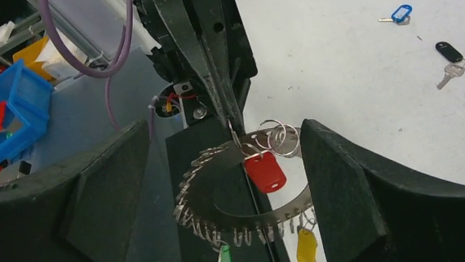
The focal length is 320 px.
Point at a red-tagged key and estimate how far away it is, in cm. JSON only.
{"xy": [263, 170], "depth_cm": 23.0}
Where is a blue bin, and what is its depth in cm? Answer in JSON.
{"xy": [24, 91], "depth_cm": 82.6}
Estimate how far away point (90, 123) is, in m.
0.779
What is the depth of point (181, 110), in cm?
67.2
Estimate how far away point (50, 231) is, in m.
0.065
